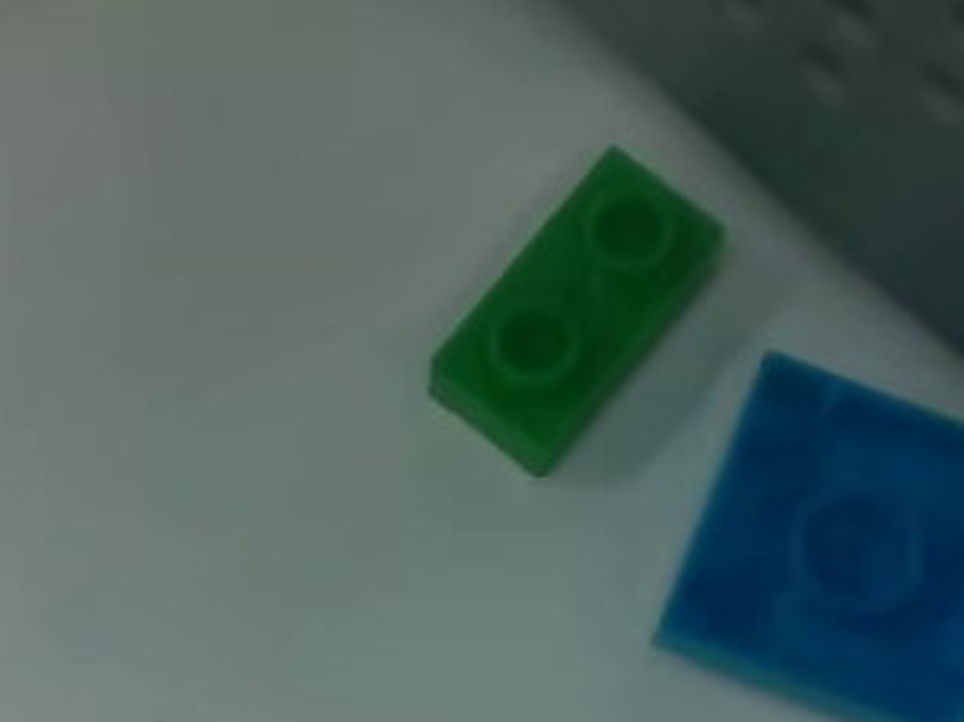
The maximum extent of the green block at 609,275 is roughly 3.3 cm.
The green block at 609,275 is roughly 1.7 cm across.
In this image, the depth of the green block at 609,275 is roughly 20.6 cm.
